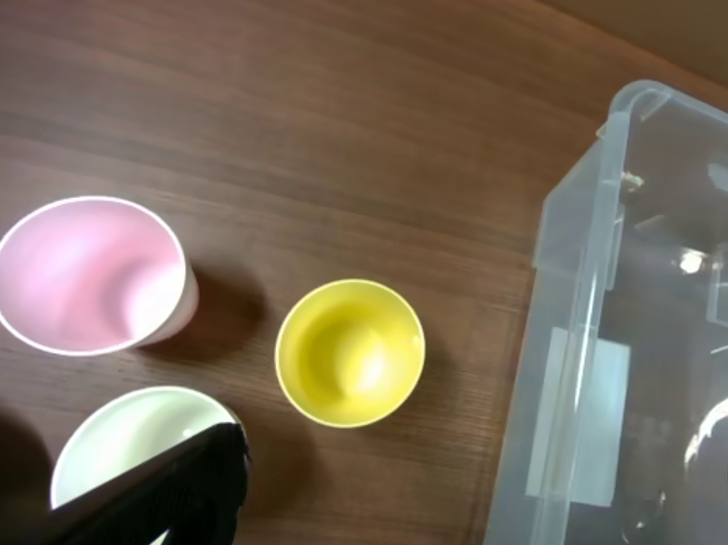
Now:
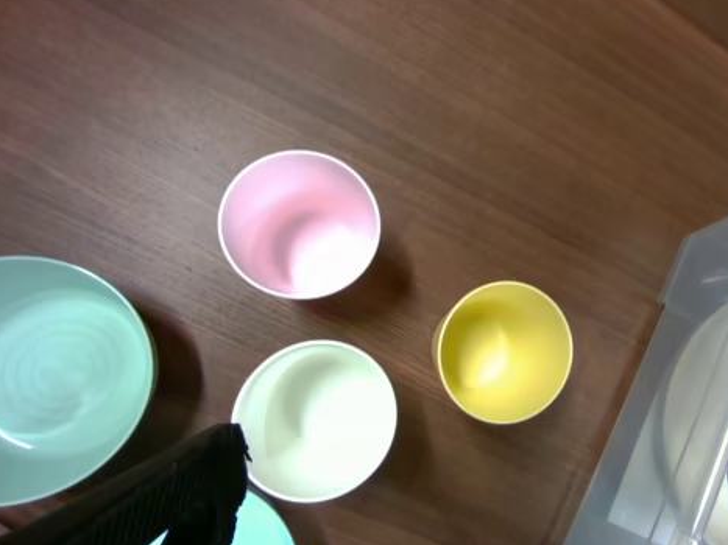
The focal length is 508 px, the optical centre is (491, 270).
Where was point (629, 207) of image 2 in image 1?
[481, 179]
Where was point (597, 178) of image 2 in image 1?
[443, 157]
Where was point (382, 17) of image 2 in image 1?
[175, 43]
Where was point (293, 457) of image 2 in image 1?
hidden
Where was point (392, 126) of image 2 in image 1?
[210, 152]
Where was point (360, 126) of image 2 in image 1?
[176, 160]
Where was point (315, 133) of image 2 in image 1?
[126, 177]
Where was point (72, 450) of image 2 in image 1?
out of view
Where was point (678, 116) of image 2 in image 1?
[514, 78]
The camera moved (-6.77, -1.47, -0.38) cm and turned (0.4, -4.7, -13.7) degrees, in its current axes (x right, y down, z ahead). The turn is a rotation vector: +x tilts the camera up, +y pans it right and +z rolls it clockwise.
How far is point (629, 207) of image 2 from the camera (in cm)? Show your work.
In image 1: (481, 179)
Lens distortion: small
With the camera's turn undone = (481, 179) rotated by (-0.4, 4.7, 13.7) degrees = (544, 188)
Disparity in x = 544 − 629 = -85 px
Pixels from centre = 544 − 491 = 53 px
Depth = (focal length × move right − pixels from centre × move ahead) / disparity = (508 × (-6.77) − 53 × (-0.38)) / (-85) = (-3439.16 − (-20.14)) / (-85) = -3419.02 / (-85) = 40.2 cm
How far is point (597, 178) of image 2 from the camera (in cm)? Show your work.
In image 1: (443, 157)
Lens distortion: small
With the camera's turn undone = (443, 157) rotated by (-0.4, 4.7, 13.7) degrees = (512, 158)
Disparity in x = 512 − 597 = -85 px
Pixels from centre = 512 − 491 = 21 px
Depth = (focal length × move right − pixels from centre × move ahead) / disparity = (508 × (-6.77) − 21 × (-0.38)) / (-85) = (-3439.16 − (-7.98)) / (-85) = -3431.18 / (-85) = 40.4 cm
